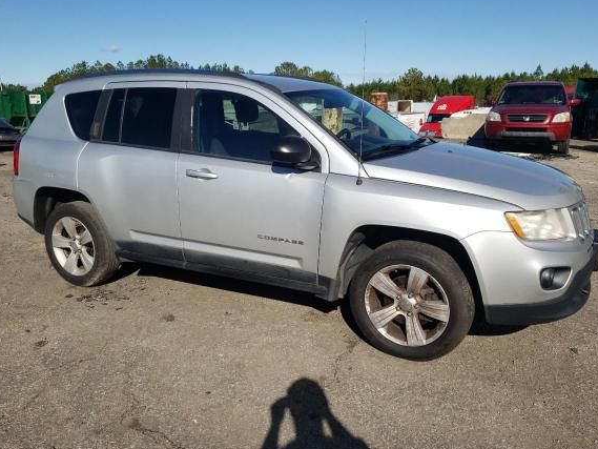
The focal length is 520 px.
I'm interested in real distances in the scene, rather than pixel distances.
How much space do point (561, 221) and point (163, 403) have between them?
259 centimetres

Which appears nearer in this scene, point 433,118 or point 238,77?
point 238,77

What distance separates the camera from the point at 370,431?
2729 millimetres

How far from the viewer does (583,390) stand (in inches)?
121

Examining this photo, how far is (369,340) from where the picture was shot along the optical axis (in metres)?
3.55

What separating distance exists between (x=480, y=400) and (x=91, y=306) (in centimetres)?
301

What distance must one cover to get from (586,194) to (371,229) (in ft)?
22.3

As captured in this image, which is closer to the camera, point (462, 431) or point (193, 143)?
point (462, 431)

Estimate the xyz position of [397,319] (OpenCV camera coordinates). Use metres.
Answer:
(0.66, 0.63, 3.48)

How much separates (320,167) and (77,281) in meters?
2.52

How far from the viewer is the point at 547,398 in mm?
3014

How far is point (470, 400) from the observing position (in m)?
3.00

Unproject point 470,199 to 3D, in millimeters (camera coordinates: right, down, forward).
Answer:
(1009, -149, 3073)

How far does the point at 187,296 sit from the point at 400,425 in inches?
88.8

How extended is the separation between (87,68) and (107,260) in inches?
1814

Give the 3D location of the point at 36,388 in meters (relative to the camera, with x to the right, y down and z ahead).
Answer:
(-1.57, 0.98, 3.09)

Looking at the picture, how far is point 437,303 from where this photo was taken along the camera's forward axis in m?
3.26

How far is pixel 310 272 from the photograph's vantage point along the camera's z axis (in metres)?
3.55

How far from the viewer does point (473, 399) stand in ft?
9.87

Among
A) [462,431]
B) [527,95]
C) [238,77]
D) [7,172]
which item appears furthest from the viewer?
[527,95]

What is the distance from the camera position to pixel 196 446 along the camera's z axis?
2.61 m

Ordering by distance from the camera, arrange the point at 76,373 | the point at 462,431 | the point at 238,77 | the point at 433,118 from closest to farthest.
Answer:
1. the point at 462,431
2. the point at 76,373
3. the point at 238,77
4. the point at 433,118

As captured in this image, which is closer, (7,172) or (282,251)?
(282,251)
